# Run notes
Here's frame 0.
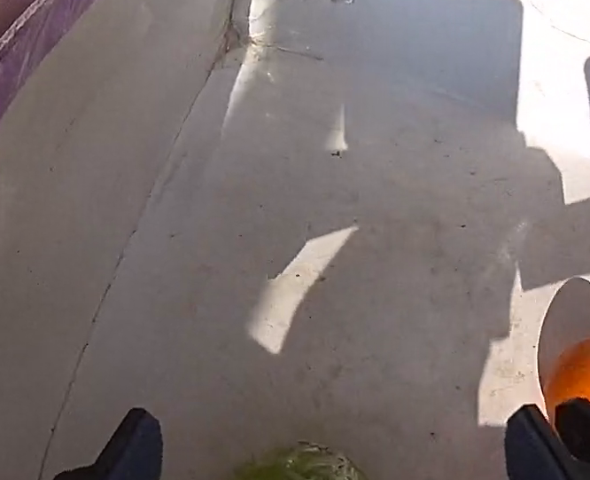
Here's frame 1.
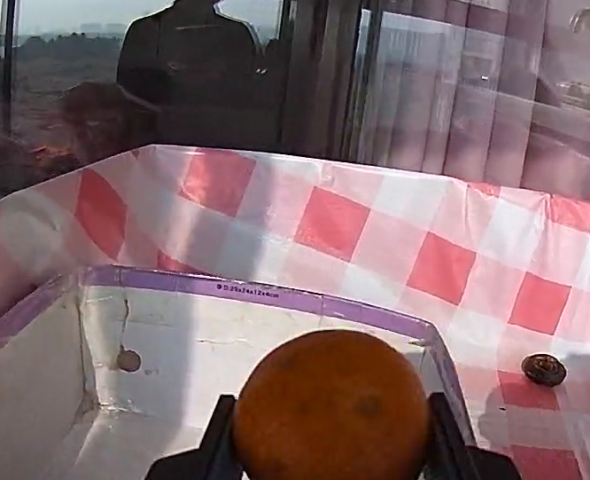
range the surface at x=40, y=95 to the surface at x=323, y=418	607 mm.
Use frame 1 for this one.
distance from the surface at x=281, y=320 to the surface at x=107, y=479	159 mm.
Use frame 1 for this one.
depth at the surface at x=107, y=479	322 mm.
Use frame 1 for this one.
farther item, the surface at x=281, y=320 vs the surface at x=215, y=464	The surface at x=281, y=320.
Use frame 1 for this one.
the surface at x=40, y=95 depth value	580 mm.
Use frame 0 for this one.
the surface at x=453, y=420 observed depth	195 mm.
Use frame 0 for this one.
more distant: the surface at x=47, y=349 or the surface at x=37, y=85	The surface at x=47, y=349.
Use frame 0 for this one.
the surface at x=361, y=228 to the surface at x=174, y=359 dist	95 mm.
